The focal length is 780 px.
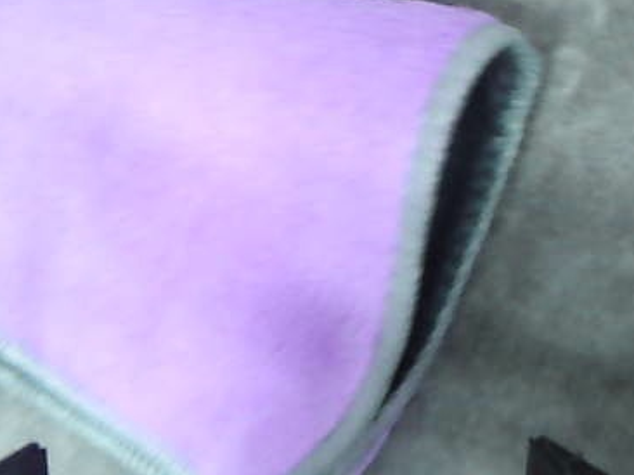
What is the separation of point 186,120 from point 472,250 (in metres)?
0.074

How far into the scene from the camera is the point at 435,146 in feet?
0.452

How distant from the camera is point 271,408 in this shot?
0.159 m

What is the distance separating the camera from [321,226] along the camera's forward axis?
0.516ft

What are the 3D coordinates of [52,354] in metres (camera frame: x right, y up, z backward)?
(-0.074, -0.033, -0.215)

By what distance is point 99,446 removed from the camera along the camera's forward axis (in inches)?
8.18

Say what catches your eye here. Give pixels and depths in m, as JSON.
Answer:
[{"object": "cloth", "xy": [168, 214], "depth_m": 0.189}]

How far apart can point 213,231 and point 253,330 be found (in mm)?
26

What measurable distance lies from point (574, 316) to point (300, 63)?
0.072 meters

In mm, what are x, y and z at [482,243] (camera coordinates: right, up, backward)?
(32, -1, -155)

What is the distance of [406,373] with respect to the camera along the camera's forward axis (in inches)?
5.99

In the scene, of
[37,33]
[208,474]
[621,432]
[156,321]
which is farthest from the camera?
[37,33]

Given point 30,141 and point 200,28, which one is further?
point 30,141

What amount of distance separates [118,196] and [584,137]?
11.4cm

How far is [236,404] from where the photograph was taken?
0.545 feet

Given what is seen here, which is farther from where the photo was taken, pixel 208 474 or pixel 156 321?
pixel 156 321

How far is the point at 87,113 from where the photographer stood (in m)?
0.207

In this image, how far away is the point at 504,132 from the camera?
151mm
